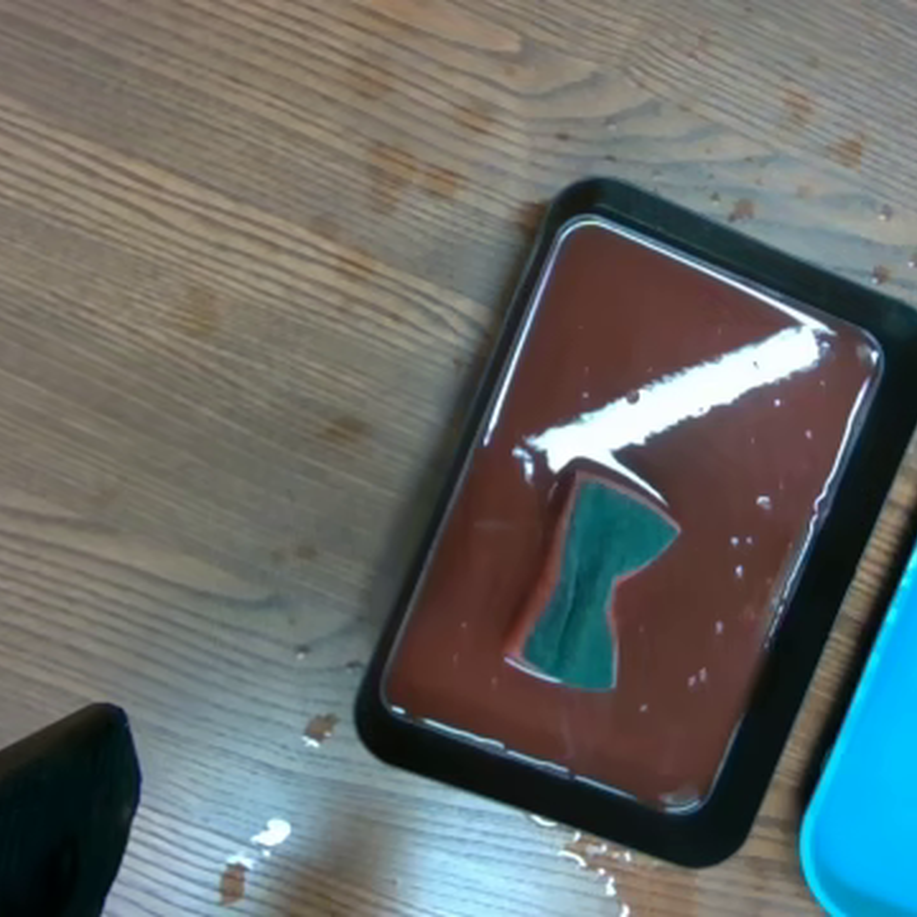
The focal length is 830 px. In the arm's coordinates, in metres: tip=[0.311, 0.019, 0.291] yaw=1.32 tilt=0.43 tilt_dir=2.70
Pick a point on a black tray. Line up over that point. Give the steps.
Black tray: pixel (691, 839)
Going straight down, the gripper lands at: (480, 507)
Error right in the image ≈ 0.101 m
Error up in the image ≈ -0.157 m
Image right, in the arm's axes = (cos(yaw), sin(yaw)) = (cos(1.32), sin(1.32)) = (0.248, 0.969)
Image up, in the arm's axes = (-sin(yaw), cos(yaw)) = (-0.969, 0.248)
Move = error right × image right + error up × image up = 0.101 × (0.248, 0.969) + (-0.157) × (-0.969, 0.248) = (0.177, 0.059) m
New position = tip + move = (0.311, 0.019) + (0.177, 0.059) = (0.488, 0.078) m
Length of the move = √(0.177² + 0.059²) = 0.187 m
Lined up before moving (within 0.02 m)? 0.187 ≥ 0.02, so no
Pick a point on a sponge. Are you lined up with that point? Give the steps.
Sponge: pixel (617, 531)
Going straight down, the gripper lands at: (480, 507)
Error right in the image ≈ 0.065 m
Error up in the image ≈ -0.011 m
Image right, in the arm's axes = (cos(yaw), sin(yaw)) = (cos(1.32), sin(1.32)) = (0.248, 0.969)
Image up, in the arm's axes = (-sin(yaw), cos(yaw)) = (-0.969, 0.248)
Move = error right × image right + error up × image up = 0.065 × (0.248, 0.969) + (-0.011) × (-0.969, 0.248) = (0.027, 0.060) m
New position = tip + move = (0.311, 0.019) + (0.027, 0.060) = (0.338, 0.079) m
Length of the move = √(0.027² + 0.060²) = 0.066 m
Lined up (within 0.02 m)? 0.066 ≥ 0.02, so no
